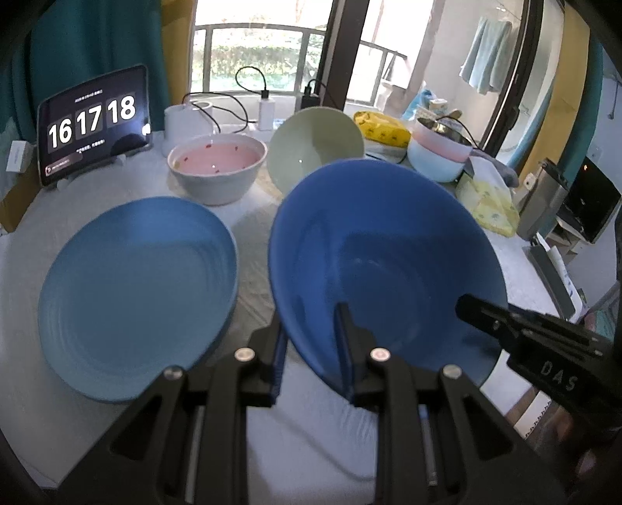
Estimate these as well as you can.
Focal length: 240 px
Prompt: How much distance separates the camera from the surface at (358, 314)?
Response: 17.1 centimetres

Prompt: How much distance separates the camera from the surface at (182, 114)?
Response: 32.1 centimetres

Prompt: How much distance separates the camera from the surface at (292, 314)?
Response: 9.7 centimetres

Prompt: How much distance separates the camera from the surface at (307, 429)?
Response: 13.1 centimetres

Prompt: How much distance separates the camera from the surface at (348, 387)?
Response: 7.4 centimetres

Prompt: How much distance separates the camera from the surface at (373, 125)?
Response: 41.4 centimetres

Prompt: What depth would a depth sensor at the camera report for the surface at (250, 73)?
Response: 148.6 centimetres

